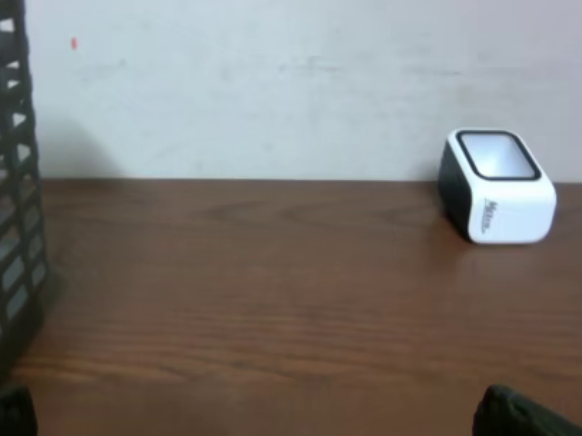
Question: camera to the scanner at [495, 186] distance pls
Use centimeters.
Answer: 44.8

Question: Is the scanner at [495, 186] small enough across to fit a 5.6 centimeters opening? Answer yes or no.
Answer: no

